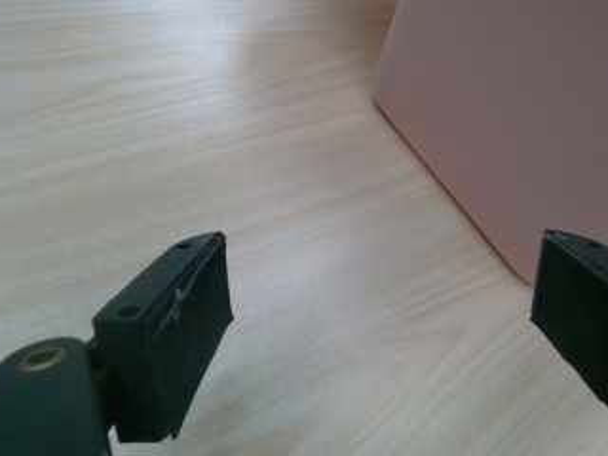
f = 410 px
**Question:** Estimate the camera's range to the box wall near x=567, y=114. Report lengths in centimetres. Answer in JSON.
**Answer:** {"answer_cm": 13.5}

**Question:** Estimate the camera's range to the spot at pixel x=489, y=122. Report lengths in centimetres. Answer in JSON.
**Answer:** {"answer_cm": 16.6}

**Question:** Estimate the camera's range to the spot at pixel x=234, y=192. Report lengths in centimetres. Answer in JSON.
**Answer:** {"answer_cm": 18.4}

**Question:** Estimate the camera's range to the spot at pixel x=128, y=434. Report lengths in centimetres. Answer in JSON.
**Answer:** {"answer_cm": 7.0}

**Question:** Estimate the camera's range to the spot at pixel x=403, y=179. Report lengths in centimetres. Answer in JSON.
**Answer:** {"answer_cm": 20.4}

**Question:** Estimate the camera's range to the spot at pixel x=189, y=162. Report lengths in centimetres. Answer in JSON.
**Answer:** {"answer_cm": 18.8}

